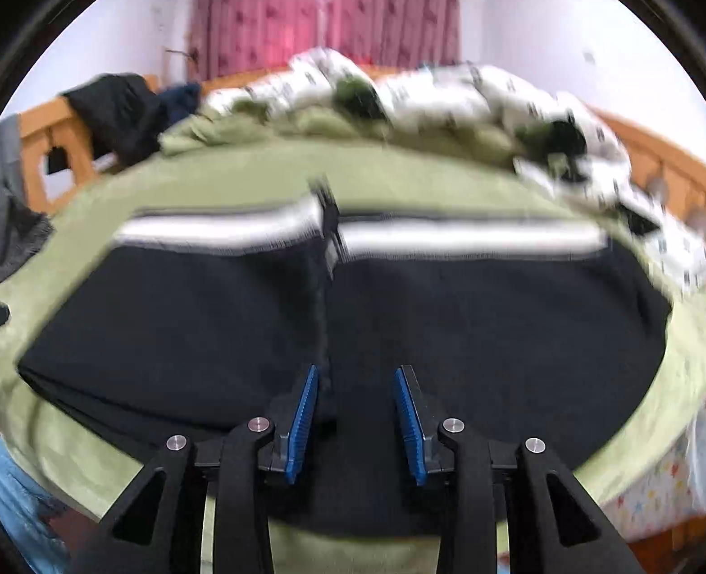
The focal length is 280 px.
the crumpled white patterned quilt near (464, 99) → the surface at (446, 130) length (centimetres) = 11
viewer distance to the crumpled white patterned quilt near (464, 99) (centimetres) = 54
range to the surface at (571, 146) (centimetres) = 48
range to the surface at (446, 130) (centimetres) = 62
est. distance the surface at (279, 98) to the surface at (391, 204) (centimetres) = 58
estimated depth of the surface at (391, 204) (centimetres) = 39
